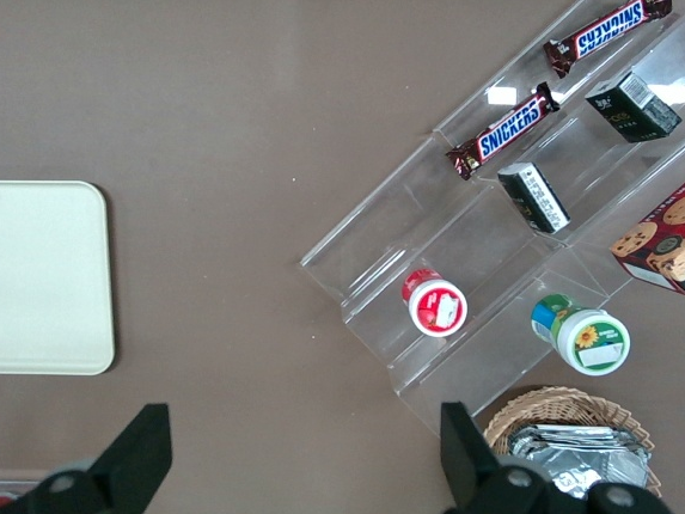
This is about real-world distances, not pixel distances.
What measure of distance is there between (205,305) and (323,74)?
0.33 metres

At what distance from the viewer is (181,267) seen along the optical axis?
1.987 ft

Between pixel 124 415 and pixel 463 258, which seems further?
pixel 124 415

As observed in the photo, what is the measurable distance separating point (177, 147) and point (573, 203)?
0.49 metres

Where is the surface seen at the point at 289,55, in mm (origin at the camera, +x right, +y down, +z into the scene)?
(-63, -241, 562)

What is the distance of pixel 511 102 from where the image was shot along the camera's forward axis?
1.848 feet

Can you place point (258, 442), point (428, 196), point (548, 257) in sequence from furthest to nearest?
point (258, 442) → point (428, 196) → point (548, 257)

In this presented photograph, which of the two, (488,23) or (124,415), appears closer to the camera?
(488,23)

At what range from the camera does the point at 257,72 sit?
0.56 metres

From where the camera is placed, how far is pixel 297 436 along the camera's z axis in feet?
2.12

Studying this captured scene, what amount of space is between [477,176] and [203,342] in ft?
1.33

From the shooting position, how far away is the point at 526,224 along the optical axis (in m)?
0.59

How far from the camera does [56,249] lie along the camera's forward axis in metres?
0.60

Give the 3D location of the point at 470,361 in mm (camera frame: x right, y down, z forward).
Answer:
(144, 118, 539)

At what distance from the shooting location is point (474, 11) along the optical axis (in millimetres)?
552

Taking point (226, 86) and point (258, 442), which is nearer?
point (226, 86)

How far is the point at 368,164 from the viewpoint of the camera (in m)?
0.58

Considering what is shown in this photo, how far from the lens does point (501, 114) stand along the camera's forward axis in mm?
565

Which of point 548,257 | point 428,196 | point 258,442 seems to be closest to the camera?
point 548,257

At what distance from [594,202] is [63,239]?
65.5 cm

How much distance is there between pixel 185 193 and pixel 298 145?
0.503 ft

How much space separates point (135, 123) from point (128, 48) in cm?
8.8

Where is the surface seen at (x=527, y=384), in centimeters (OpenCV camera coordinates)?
(24.2, 16.6, 63.0)
